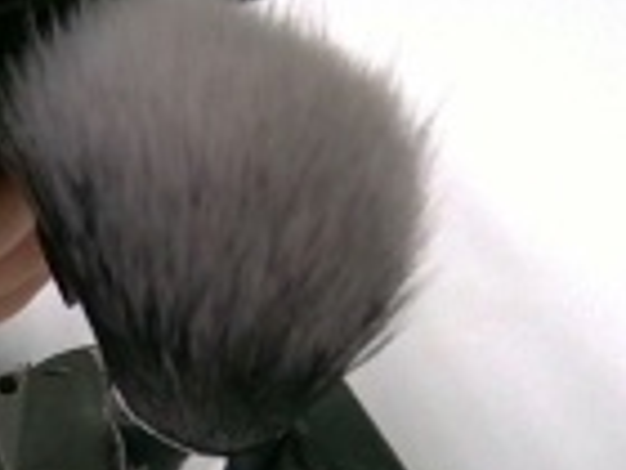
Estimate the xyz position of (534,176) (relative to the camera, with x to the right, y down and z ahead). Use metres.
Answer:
(0.070, -0.018, 0.350)

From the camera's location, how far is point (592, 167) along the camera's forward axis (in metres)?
0.35

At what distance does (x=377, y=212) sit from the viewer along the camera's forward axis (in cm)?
7.2

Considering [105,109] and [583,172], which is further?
[583,172]

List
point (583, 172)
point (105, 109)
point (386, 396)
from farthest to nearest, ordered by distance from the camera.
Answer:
1. point (583, 172)
2. point (386, 396)
3. point (105, 109)

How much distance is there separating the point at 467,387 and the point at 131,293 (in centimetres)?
22.3

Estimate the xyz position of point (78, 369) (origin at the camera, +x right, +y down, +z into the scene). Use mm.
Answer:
(-24, 14, 97)

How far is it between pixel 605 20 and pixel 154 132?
1.223 feet

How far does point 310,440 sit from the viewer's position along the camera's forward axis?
0.08 meters

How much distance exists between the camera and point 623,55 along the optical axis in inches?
15.53

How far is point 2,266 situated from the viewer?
20.8cm

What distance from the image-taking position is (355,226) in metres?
0.07

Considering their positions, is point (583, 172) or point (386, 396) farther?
point (583, 172)

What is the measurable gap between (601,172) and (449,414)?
4.31 inches

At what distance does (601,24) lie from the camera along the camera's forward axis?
0.41m

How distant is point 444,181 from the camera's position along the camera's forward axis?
0.36 meters

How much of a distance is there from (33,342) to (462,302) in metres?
0.14

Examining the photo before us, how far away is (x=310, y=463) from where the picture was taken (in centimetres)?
8.1

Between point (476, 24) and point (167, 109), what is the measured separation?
381 mm

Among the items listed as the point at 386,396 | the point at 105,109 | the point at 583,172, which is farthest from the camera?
the point at 583,172

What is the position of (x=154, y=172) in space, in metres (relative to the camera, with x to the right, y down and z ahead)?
(-0.011, -0.004, 0.069)

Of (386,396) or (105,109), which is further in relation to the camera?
(386,396)
